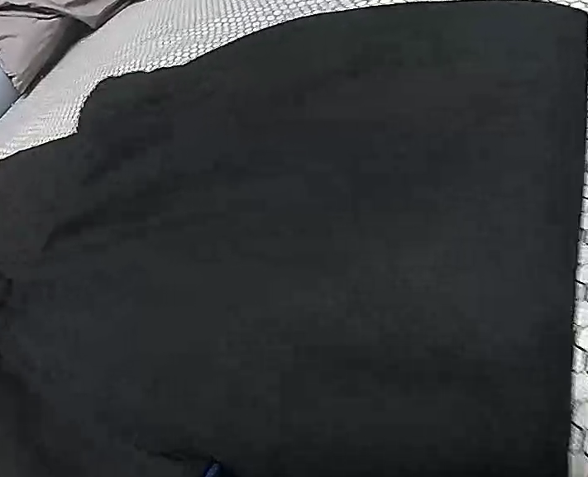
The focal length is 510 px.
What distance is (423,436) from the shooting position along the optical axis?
11.8 centimetres

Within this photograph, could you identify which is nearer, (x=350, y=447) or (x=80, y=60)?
(x=350, y=447)

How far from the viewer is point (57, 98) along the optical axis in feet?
2.011

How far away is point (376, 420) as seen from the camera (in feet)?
0.413

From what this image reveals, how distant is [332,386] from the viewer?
0.138m

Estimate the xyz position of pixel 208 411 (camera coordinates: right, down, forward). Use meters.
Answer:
(-0.028, 0.053, 0.152)

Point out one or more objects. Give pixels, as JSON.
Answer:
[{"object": "pants", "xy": [358, 258]}]

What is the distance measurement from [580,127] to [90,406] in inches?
8.58

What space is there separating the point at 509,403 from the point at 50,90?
0.749m

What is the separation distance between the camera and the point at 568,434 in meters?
0.109

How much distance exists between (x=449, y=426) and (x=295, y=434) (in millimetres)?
43

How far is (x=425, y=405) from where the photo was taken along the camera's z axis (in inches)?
4.85

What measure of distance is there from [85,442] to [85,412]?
0.042 feet

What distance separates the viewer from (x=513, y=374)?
0.121 meters

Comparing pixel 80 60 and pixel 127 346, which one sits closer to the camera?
pixel 127 346

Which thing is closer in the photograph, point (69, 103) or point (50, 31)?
point (69, 103)

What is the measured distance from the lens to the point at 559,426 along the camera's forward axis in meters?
0.110

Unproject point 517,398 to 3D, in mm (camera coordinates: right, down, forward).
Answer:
(57, 41, 117)
